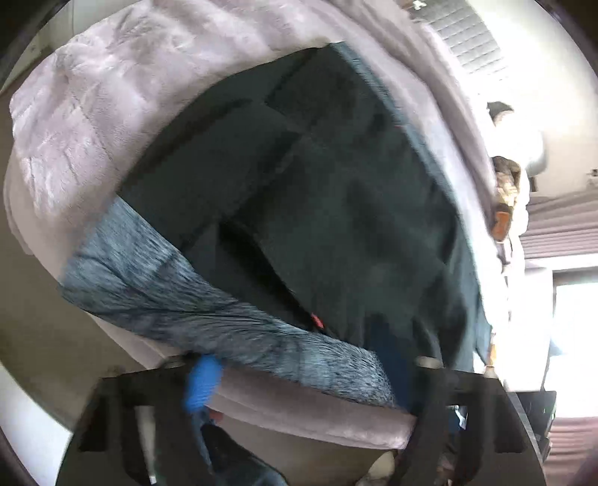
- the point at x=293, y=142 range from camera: 130 millimeters
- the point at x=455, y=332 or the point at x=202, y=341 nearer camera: The point at x=202, y=341
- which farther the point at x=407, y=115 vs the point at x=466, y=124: The point at x=466, y=124
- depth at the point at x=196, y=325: 91 millimeters
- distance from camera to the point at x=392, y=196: 194 millimeters
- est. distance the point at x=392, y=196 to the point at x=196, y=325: 187 millimeters
